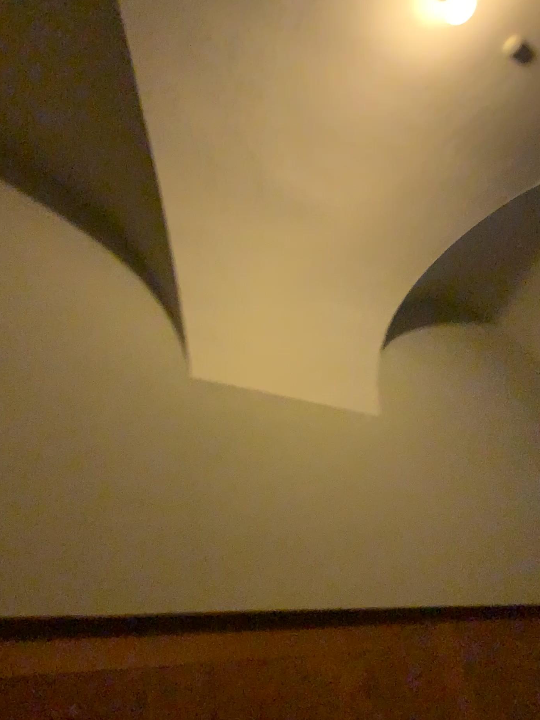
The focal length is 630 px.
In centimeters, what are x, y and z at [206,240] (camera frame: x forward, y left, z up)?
(332, 34, 64)

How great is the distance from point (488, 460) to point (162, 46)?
323 centimetres

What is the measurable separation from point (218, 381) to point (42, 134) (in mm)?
1516

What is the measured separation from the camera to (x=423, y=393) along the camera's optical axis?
4.26 m

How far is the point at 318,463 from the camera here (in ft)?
10.8

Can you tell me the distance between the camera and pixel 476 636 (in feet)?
10.7

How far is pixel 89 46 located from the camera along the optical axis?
283cm

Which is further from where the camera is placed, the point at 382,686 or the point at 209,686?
the point at 382,686

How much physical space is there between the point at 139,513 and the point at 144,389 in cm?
60

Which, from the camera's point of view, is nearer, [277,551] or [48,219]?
[277,551]

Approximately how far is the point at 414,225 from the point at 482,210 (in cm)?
54

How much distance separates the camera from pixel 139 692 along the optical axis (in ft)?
7.08

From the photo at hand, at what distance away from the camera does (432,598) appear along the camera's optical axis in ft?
10.8

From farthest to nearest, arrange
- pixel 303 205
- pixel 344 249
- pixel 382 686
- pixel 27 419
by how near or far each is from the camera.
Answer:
pixel 344 249 → pixel 303 205 → pixel 382 686 → pixel 27 419

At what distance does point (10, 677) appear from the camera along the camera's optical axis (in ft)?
6.43

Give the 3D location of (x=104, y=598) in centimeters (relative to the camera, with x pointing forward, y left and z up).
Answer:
(228, 60, -86)

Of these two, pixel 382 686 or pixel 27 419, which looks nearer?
pixel 27 419

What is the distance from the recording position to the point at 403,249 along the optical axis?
403 centimetres

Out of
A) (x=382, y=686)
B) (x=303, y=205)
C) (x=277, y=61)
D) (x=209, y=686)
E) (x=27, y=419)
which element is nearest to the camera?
(x=209, y=686)

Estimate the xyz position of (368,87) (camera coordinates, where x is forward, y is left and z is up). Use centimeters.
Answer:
(333, -52, 145)

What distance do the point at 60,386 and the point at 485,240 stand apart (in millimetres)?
3233

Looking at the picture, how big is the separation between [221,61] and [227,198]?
2.20 ft

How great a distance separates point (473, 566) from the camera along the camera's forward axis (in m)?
3.59
